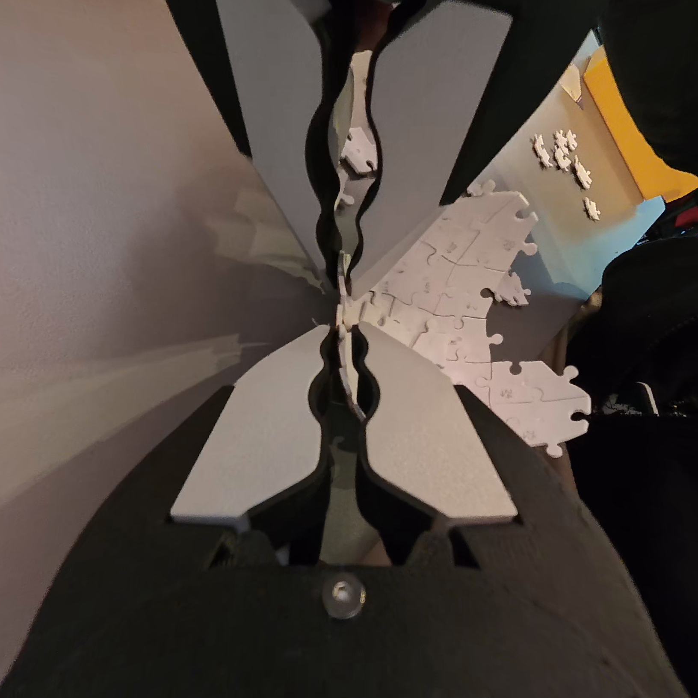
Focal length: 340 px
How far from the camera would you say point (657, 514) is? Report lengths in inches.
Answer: I'd estimate 8.7 in.
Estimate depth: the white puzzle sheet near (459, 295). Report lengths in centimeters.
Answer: It's 18.1 cm away.
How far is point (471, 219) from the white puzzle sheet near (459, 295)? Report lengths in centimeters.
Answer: About 3.7 cm, straight-line.
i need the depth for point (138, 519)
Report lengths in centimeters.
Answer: Around 6.1 cm.
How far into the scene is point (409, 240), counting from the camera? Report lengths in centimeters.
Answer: That's 11.4 cm.
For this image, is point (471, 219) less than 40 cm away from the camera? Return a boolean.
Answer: true
